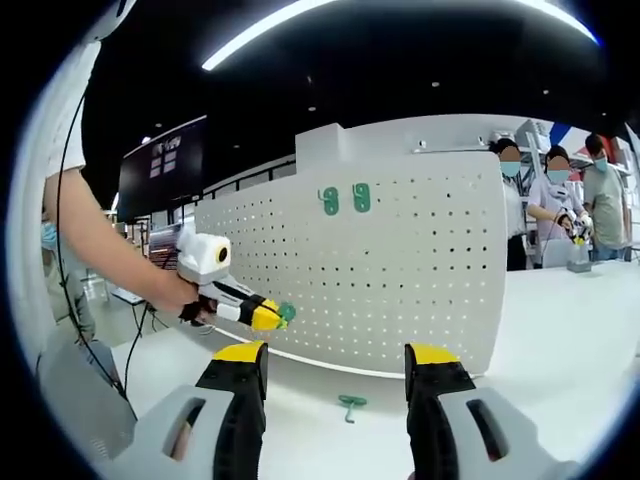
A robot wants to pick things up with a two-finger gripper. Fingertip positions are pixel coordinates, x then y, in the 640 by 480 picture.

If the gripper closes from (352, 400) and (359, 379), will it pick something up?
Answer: No

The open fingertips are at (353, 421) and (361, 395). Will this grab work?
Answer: Yes

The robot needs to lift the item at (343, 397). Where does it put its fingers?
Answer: [[332, 404], [373, 401]]

